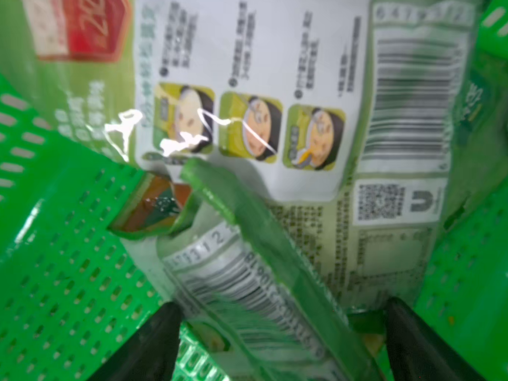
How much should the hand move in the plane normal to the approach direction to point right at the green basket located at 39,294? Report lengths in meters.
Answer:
0.125 to the left / 0.023 down
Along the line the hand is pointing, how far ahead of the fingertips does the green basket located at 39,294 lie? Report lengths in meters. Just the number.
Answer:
0.025
